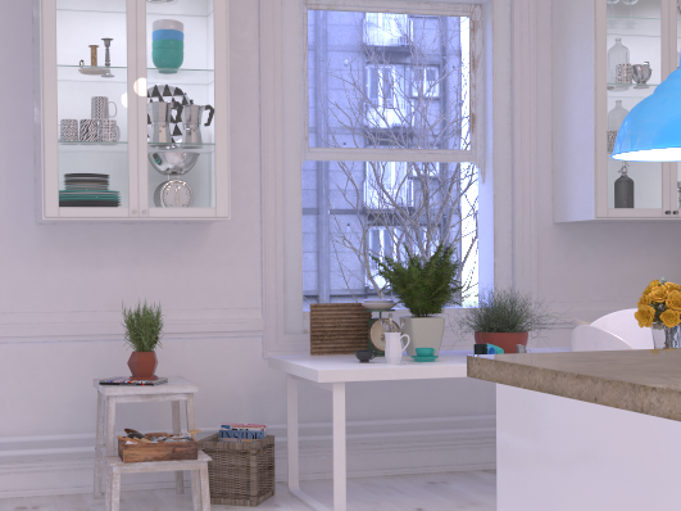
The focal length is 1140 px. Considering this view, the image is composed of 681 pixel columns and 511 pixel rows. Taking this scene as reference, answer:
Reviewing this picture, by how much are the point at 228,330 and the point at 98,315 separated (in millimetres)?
625

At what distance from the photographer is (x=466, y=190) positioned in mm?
7364

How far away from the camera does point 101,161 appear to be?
190 inches

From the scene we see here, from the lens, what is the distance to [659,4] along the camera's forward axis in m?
5.72

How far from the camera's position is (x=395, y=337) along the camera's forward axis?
186 inches

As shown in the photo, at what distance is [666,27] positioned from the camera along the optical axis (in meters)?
5.73

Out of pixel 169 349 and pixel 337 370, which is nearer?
pixel 337 370

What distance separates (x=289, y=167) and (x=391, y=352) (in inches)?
49.2

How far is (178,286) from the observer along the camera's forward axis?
17.4ft

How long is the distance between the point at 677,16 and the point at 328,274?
3.99 meters

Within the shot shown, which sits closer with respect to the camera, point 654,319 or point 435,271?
point 654,319

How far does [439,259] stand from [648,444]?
3.38 meters

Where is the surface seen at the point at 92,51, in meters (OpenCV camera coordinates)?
(-1.06, -0.87, 4.81)

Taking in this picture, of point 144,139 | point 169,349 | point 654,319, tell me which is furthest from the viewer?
point 169,349

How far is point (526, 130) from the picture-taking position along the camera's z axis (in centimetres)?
592

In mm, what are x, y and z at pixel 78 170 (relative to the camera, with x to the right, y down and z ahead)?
(-1114, -364, 4780)

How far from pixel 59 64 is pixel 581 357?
3128 mm

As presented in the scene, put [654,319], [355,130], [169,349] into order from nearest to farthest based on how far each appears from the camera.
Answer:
[654,319] < [169,349] < [355,130]

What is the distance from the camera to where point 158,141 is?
4.90 m

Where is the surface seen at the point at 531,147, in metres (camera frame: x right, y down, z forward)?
(0.97, -0.55, 5.92)

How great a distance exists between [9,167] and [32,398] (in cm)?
106

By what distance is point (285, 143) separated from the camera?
5.54 metres
